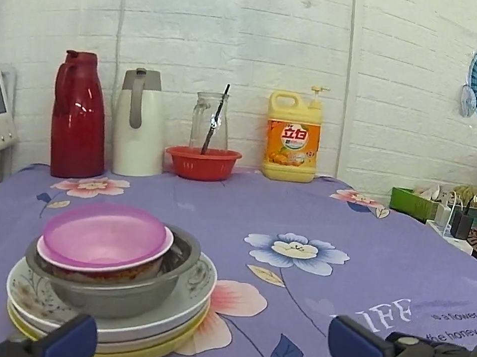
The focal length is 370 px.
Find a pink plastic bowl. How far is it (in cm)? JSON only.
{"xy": [105, 234], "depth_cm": 31.4}
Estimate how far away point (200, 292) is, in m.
0.28
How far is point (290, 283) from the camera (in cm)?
40.2
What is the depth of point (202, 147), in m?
0.88
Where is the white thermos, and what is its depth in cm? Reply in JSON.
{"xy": [139, 124], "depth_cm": 79.1}
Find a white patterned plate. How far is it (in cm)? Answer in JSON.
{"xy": [31, 291], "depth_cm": 28.4}
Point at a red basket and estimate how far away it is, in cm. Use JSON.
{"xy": [204, 162], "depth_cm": 83.2}
